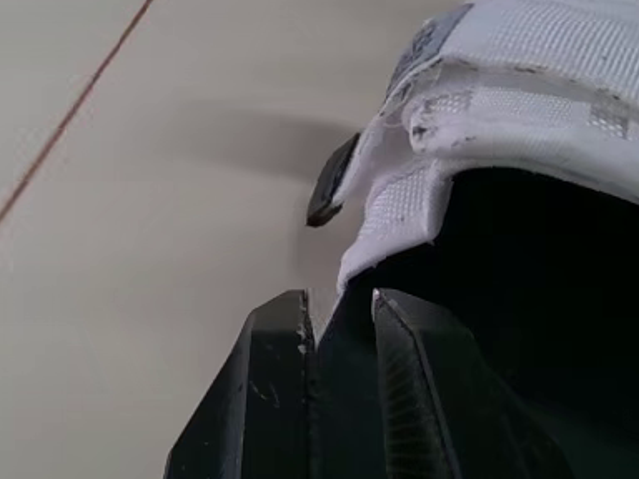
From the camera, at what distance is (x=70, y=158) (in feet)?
0.731

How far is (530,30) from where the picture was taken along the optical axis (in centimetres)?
10.8

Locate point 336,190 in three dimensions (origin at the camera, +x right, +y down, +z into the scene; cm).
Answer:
(0.3, -1.0, 13.8)

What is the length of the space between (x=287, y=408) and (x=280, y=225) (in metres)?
0.128

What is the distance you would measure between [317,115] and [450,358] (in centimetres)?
15.2

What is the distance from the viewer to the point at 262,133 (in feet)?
0.707

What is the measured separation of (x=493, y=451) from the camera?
65 millimetres

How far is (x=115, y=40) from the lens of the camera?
260 mm

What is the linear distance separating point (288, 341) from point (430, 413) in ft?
0.061

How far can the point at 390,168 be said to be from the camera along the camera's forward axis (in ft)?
0.413

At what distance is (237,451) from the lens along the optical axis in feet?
0.202

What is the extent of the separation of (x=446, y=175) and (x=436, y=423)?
0.181ft

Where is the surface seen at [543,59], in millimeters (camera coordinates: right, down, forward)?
(34, -28, 103)

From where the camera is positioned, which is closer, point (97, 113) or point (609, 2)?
point (609, 2)

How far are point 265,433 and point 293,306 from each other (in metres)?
0.029

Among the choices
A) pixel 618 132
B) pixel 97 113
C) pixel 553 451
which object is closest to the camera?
pixel 553 451

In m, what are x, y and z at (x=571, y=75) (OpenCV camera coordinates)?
(0.038, -0.025, 0.101)

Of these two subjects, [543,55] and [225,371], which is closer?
[225,371]

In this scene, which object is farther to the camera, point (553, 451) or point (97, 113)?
point (97, 113)

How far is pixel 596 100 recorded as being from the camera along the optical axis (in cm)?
10.2

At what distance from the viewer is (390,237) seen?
11.6 centimetres

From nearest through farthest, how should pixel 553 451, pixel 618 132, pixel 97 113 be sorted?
pixel 553 451
pixel 618 132
pixel 97 113

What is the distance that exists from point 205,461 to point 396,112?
77mm
